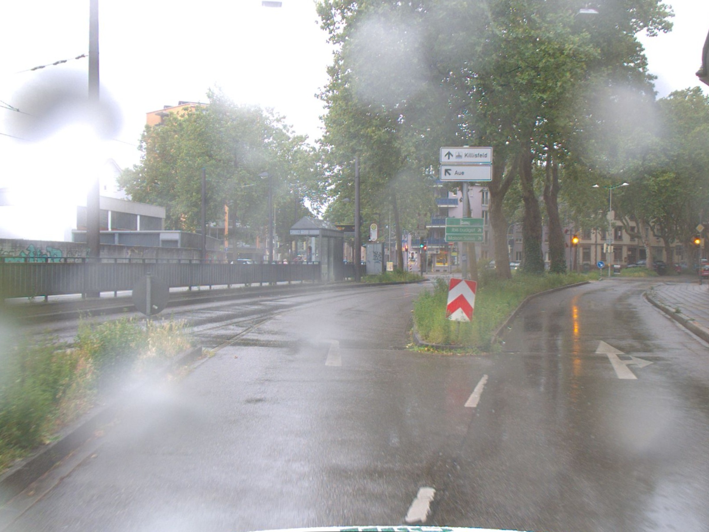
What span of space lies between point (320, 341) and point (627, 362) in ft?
18.2

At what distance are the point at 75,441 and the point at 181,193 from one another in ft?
200

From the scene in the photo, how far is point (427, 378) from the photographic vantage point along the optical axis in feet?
44.3

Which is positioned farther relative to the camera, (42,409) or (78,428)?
(78,428)

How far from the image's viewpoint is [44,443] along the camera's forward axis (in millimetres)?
5237

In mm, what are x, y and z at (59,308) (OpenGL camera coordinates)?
(-6863, -934, -16705)

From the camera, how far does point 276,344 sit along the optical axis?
525 inches

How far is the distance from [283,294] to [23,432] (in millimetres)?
24165

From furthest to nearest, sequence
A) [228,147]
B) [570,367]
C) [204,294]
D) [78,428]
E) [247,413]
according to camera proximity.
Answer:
1. [228,147]
2. [204,294]
3. [570,367]
4. [247,413]
5. [78,428]

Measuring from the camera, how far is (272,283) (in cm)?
2999

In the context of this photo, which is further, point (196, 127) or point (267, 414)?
point (196, 127)

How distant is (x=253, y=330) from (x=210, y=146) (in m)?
56.3

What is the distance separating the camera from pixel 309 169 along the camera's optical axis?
50.2 metres

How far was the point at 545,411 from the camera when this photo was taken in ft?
42.7

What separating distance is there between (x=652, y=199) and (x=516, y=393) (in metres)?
68.1

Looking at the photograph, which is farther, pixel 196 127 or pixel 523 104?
pixel 196 127

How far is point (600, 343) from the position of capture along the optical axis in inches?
547

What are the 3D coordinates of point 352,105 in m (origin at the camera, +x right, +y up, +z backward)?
(-0.07, 4.86, -22.71)

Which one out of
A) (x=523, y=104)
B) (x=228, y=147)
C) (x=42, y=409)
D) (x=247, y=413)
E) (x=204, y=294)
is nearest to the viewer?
(x=42, y=409)

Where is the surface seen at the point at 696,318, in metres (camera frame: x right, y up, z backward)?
(8.18, -1.20, -17.06)

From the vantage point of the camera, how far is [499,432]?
13183 mm

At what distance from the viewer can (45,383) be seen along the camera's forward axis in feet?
19.1

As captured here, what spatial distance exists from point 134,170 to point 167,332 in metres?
68.2
